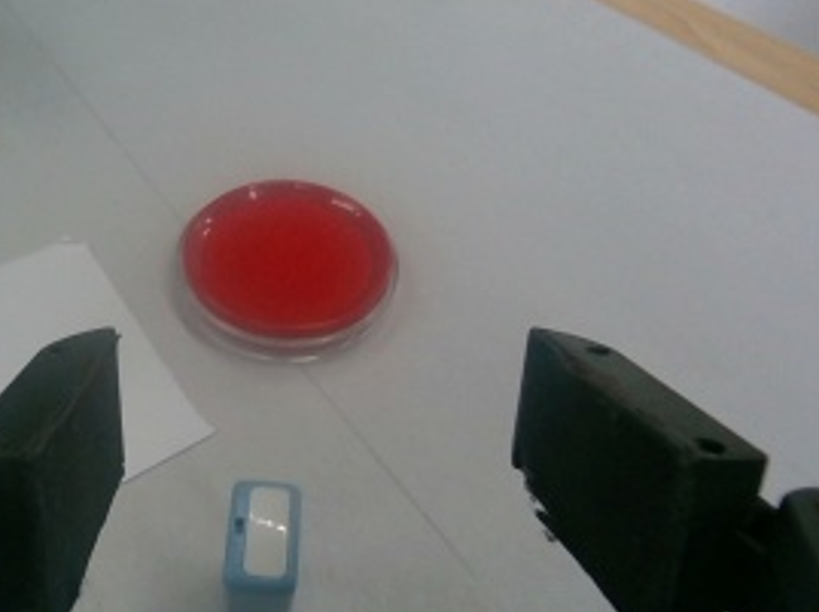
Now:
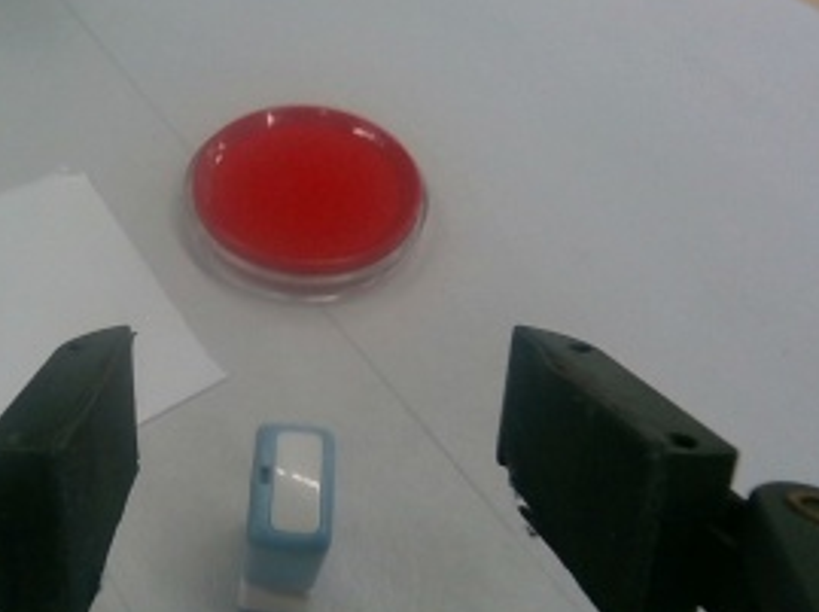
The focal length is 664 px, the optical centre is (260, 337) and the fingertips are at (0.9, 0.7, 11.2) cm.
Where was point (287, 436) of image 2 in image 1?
[260, 491]
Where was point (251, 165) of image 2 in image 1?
[237, 236]
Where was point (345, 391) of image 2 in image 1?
[322, 444]
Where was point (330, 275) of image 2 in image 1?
[310, 337]
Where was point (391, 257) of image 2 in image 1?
[365, 319]
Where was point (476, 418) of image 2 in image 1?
[443, 469]
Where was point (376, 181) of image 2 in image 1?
[351, 249]
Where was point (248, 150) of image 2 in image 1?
[234, 222]
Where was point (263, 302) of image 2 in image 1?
[248, 363]
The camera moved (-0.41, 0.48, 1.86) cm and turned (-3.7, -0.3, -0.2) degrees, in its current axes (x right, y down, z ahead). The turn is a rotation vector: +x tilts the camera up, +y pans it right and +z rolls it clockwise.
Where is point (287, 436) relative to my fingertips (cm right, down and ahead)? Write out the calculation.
In image 1: (260, 491)
Lens distortion: small
With the camera's turn undone = (260, 491) rotated by (3.7, 0.3, 0.2) degrees = (263, 446)
Parallax in x = 263 − 287 = -24 px
Pixels from centre = 263 − 260 = 3 px
Depth = (focal length × move right − pixels from centre × move ahead) / parallax = (664 × (-0.41) − 3 × 1.86) / (-24) = (-272.24 − 5.58) / (-24) = -277.82 / (-24) = 11.6 cm
Right of the camera = (x − centre x) × depth / focal length = (287 − 260) × 11.6 / 664 = 0.5 cm
Down from the camera = (y − centre y) × depth / focal length = (436 − 337) × 11.6 / 664 = 1.7 cm
Offset = (right, down, depth) − fingertips = (0.5, 1.7, 11.6) − (0.9, 0.7, 11.2) = (-0.4, 1.0, 0.4) cm
Is that point where the fingertips would close? maybe
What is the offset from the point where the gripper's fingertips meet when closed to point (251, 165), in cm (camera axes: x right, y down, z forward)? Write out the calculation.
In image 1: (237, 236)
Lens distortion: small
With the camera's turn undone = (237, 236) rotated by (3.7, 0.3, 0.2) degrees = (241, 192)
Parallax in y = 192 − 165 = 27 px
Pixels from centre = 192 − 337 = -145 px
Depth = (focal length × move down − pixels from centre × move ahead) / parallax = (664 × 0.48 − (-145) × 1.86) / 27 = (318.72 − (-269.7)) / 27 = 588.42 / 27 = 21.8 cm
Right of the camera = (x − centre x) × depth / focal length = (251 − 260) × 21.8 / 664 = -0.3 cm
Down from the camera = (y − centre y) × depth / focal length = (165 − 337) × 21.8 / 664 = -5.6 cm
Offset = (right, down, depth) − fingertips = (-0.3, -5.6, 21.8) − (0.9, 0.7, 11.2) = (-1.2, -6.3, 10.6) cm
Is that point where the fingertips would close? no
